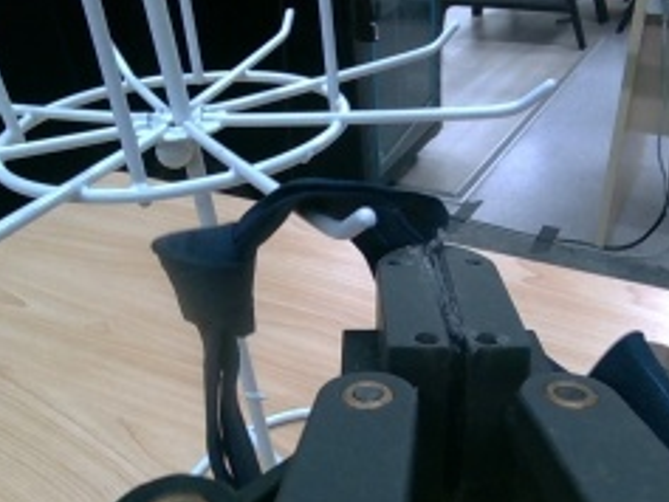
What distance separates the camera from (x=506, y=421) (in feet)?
0.258

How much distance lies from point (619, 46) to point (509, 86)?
0.762 meters

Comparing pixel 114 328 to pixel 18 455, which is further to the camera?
pixel 114 328

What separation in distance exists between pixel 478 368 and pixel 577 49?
3.251 m

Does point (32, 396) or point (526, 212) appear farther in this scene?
point (526, 212)

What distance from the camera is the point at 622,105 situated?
1.345m

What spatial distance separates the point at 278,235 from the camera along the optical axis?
51.7cm

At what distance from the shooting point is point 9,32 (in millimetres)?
1219

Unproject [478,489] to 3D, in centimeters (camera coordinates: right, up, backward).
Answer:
(2.0, -3.3, -8.2)

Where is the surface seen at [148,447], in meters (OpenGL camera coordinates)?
(-0.102, -0.108, -0.344)

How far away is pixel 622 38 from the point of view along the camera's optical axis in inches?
118.78

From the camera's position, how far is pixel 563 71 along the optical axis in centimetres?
270.4

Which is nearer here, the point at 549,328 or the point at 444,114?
the point at 444,114

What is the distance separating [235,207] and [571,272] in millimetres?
296

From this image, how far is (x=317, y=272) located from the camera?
1.532ft

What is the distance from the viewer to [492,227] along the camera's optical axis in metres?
1.694

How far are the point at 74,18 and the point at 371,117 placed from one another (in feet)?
4.411

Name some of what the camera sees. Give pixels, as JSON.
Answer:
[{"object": "black fabric bow tie", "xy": [221, 280]}]
